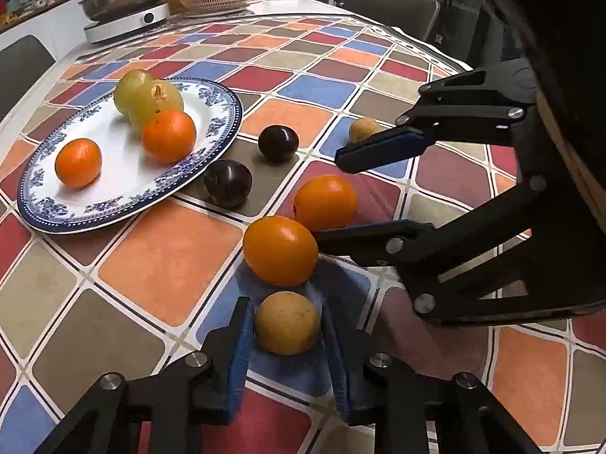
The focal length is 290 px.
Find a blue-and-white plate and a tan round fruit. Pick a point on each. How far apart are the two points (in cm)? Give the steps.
Blue-and-white plate: at (132, 181), depth ≈ 18.7 cm
Tan round fruit: at (286, 321), depth ≈ 11.0 cm
Offset across the image ≈ 13.4 cm
Depth offset = 18.7 - 11.0 = 7.7 cm
Total distance = sqrt(offset across the image^2 + depth offset^2) = sqrt(13.4^2 + 7.7^2) = 15.5 cm
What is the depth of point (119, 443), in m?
0.05
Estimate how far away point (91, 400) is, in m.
0.05
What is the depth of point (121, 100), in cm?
21.2
